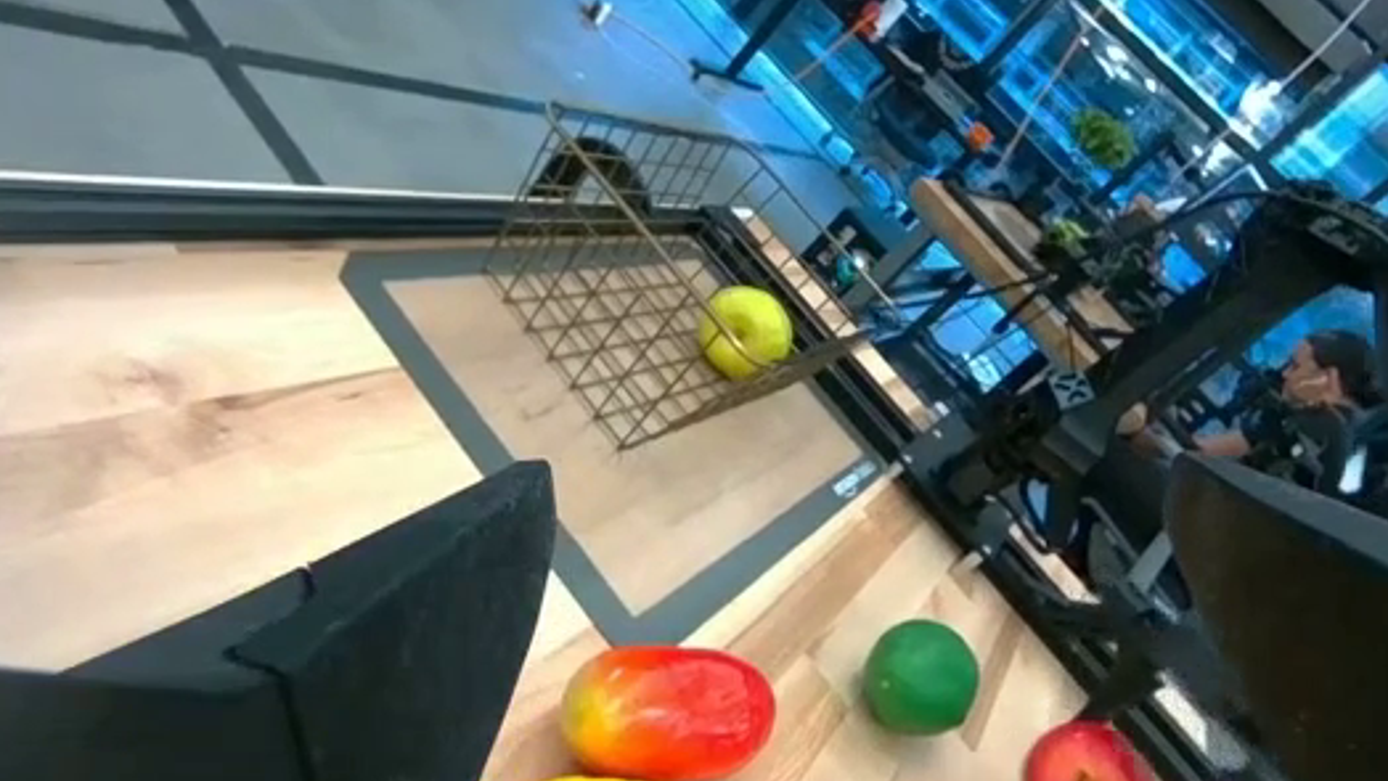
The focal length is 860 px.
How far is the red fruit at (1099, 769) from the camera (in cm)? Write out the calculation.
Actual size ≈ 7.4 cm
Endpoints: (1026, 769), (1145, 769)
Size in pixels = 1145 − 1026 = 119 px
Distance from the camera = focal length × actual size ÷ size in pixels = 860 × 7.4 ÷ 119 = 53.5 cm
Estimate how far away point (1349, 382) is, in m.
2.251
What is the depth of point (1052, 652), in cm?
79.1
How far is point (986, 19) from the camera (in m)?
4.173
